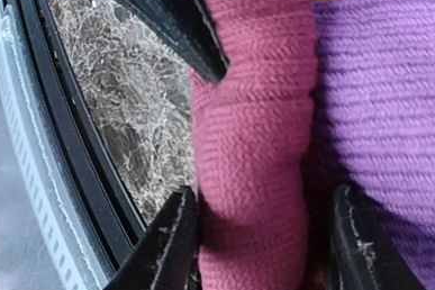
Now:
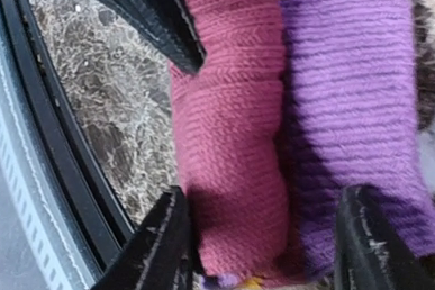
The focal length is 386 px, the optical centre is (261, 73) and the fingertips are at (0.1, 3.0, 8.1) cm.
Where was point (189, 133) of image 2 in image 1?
[205, 154]
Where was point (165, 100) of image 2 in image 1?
[184, 103]
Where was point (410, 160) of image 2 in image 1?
out of view
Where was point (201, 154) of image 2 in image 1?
[216, 180]
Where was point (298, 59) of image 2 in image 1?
[333, 74]
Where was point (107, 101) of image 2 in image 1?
[123, 101]
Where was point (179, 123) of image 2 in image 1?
[197, 137]
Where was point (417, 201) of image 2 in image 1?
out of view
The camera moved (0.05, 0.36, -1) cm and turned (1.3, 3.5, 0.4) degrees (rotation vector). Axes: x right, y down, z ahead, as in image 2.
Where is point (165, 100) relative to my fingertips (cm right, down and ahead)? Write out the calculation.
Match in image 1: (184, 103)
Lens distortion: small
Corrected for the turn = (184, 103) rotated by (-1.3, -3.5, -0.4) degrees = (159, 113)
Disparity in y = 113 − 100 = 13 px
Pixels from centre = 113 − 73 = 40 px
Depth = (focal length × move down − pixels from centre × move ahead) / disparity = (386 × 0.36 − 40 × (-1)) / 13 = (138.96 − (-40)) / 13 = 178.96 / 13 = 13.8 cm
Right of the camera = (x − centre x) × depth / focal length = (165 − 261) × 13.8 / 386 = -3.4 cm
Down from the camera = (y − centre y) × depth / focal length = (100 − 73) × 13.8 / 386 = 1.0 cm
From the fingertips = (right, down, depth) − fingertips = (-3.4, 1.0, 13.8) − (0.1, 3.0, 8.1) = (-3.5, -2.0, 5.7) cm
Between the fingers? no
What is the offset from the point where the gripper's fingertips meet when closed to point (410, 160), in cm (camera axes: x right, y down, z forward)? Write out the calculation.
Match in image 1: out of view, so can't triangulate
Depth ≈ 8.4 cm
Right of the camera ≈ 3.5 cm
Down from the camera ≈ 2.0 cm
From the fingertips = (right, down, depth) − fingertips = (3.5, 2.0, 8.4) − (0.1, 3.0, 8.1) = (3.4, -1.0, 0.3) cm
Between the fingers? maybe
